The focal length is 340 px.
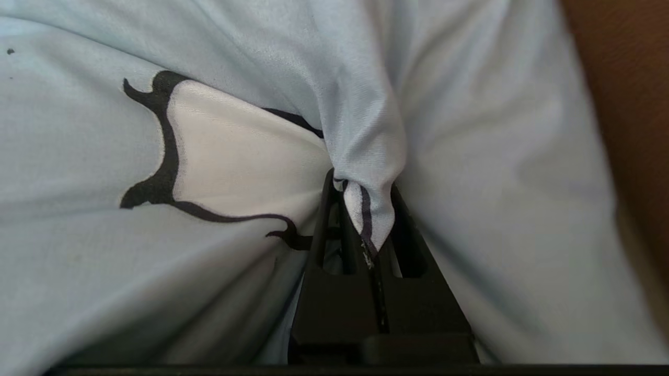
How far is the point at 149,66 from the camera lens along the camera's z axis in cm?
15.5

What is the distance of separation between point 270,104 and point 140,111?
5.8 centimetres

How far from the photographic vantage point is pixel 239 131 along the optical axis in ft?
0.48

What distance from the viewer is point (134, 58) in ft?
0.51

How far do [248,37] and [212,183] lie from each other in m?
0.06

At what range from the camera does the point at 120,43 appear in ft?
0.51

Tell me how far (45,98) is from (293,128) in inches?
4.36

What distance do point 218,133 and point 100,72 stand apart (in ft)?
0.21

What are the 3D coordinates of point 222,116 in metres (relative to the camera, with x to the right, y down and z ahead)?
(-0.050, -0.032, 0.149)

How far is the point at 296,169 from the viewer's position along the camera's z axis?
14.0 centimetres

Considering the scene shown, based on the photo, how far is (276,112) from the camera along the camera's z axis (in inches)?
5.92

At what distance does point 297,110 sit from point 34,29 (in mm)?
129

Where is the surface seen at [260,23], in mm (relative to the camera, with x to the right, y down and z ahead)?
(-31, -68, 138)

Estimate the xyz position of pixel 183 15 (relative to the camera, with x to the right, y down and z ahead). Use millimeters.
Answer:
(-67, -77, 148)

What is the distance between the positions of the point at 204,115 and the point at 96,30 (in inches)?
2.60

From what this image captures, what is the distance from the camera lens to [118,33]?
0.498ft

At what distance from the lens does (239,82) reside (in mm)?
151

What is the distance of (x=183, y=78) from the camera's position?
0.499ft
